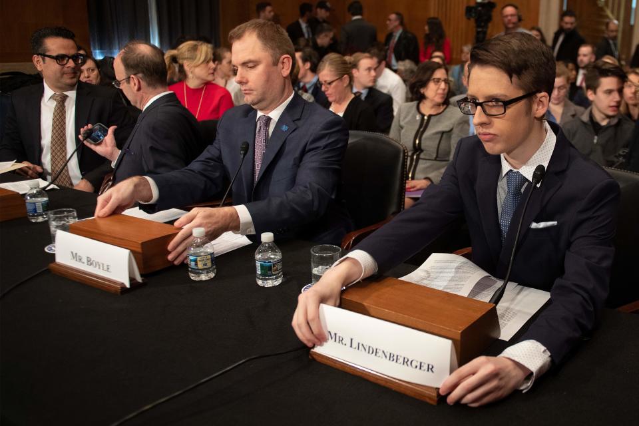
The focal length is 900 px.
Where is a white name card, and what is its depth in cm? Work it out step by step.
Location: (387, 347)
Opposite edges: (321, 325), (454, 367)
Apparent span = √((454 - 321)² + (367 - 325)²) = 139 px
Actual span ≈ 23.6 cm
Distance = focal length · actual span / apparent span = 900 · 23.6 / 139 = 152.8 cm
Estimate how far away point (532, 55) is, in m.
1.79
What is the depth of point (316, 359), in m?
1.59
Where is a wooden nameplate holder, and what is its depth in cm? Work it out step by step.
Location: (421, 317)
Opposite edges: (311, 349), (498, 325)
Apparent span = √((498 - 311)² + (349 - 325)²) = 189 px
Actual span ≈ 33.1 cm
Distance = focal length · actual span / apparent span = 900 · 33.1 / 189 = 157.6 cm
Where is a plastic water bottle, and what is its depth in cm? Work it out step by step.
Location: (268, 262)
Opposite edges: (267, 232), (269, 286)
Apparent span = √((269 - 267)² + (286 - 232)²) = 54 px
Actual span ≈ 11.4 cm
Distance = focal length · actual span / apparent span = 900 · 11.4 / 54 = 190.0 cm
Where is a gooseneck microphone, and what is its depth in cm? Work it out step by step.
Location: (535, 182)
Opposite edges: (495, 304), (540, 164)
Apparent span = √((540 - 495)² + (304 - 164)²) = 147 px
Actual span ≈ 29.1 cm
Distance = focal length · actual span / apparent span = 900 · 29.1 / 147 = 178.2 cm
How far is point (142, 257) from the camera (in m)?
1.94
